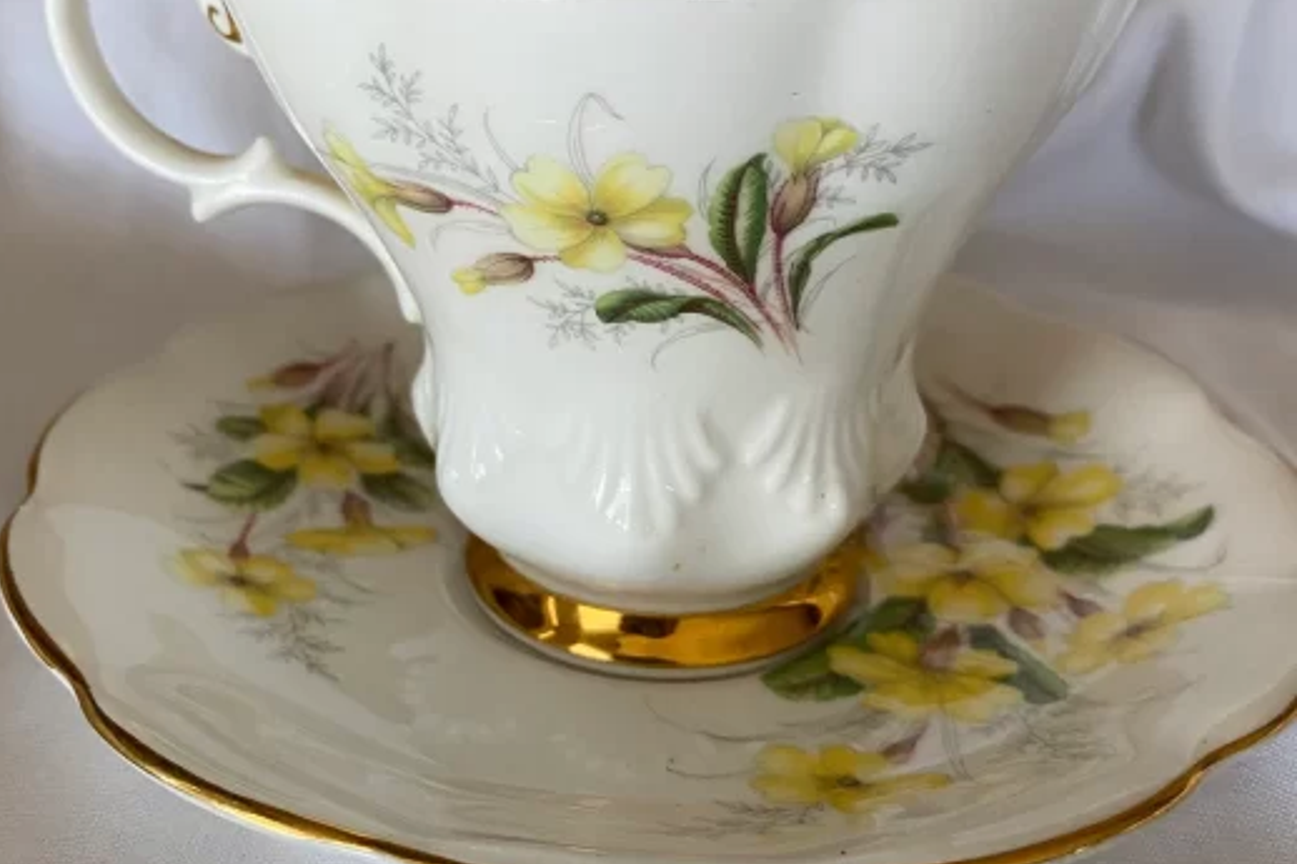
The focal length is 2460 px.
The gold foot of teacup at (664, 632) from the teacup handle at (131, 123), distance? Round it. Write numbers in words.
Three inches.

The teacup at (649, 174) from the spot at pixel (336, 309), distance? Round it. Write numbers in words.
Four inches.

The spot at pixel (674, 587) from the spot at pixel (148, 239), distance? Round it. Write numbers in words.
Five inches.

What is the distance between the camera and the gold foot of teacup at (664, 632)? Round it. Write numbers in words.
Nine inches.

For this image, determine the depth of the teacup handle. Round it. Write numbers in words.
Ten inches.

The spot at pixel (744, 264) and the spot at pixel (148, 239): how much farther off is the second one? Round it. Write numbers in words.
Five inches.

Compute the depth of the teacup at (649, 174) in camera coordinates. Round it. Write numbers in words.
Eight inches.

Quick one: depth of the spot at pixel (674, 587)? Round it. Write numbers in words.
Nine inches.

